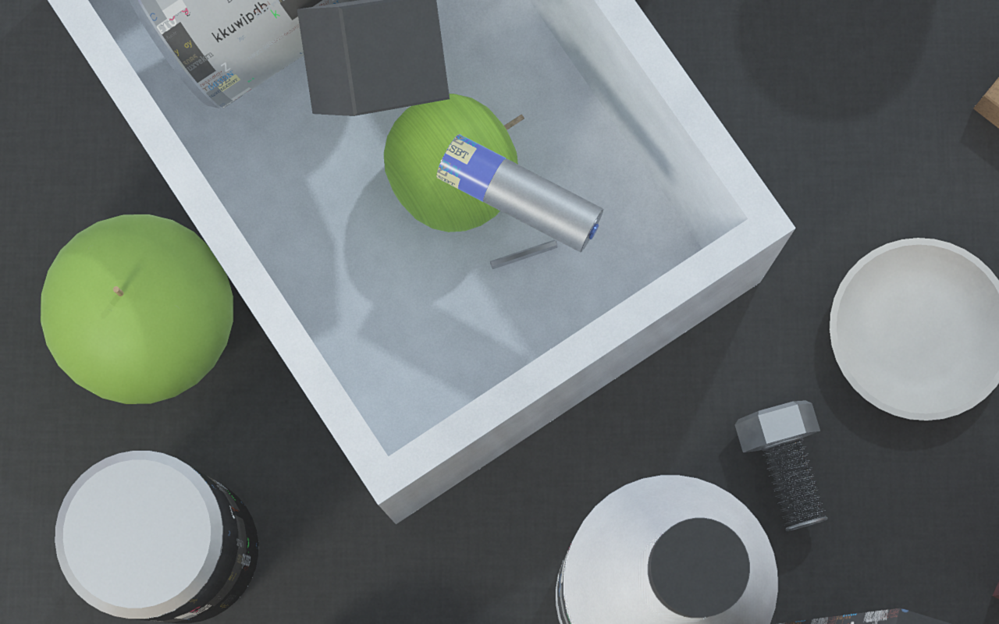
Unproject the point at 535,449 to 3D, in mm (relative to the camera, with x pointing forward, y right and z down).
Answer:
(921, 16, 62)

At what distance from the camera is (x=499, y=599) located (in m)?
0.910

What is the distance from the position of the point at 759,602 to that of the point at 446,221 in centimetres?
26.0

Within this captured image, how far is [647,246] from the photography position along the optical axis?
0.933 meters

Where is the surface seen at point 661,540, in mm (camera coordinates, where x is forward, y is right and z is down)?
(614, 49, 69)

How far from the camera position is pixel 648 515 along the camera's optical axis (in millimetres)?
696

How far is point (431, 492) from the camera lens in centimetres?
88.3

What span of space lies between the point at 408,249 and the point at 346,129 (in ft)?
0.210

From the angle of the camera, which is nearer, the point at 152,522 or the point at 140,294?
the point at 152,522

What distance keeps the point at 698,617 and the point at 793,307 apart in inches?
13.40

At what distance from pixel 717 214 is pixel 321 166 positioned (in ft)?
0.637

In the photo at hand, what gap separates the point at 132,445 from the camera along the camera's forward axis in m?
0.923

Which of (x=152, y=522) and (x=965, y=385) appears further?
(x=965, y=385)

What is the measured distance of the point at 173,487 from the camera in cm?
79.7

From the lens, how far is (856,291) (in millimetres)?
923

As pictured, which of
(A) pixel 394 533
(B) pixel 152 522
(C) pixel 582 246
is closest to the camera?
(B) pixel 152 522

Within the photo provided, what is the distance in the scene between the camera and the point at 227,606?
89.8cm
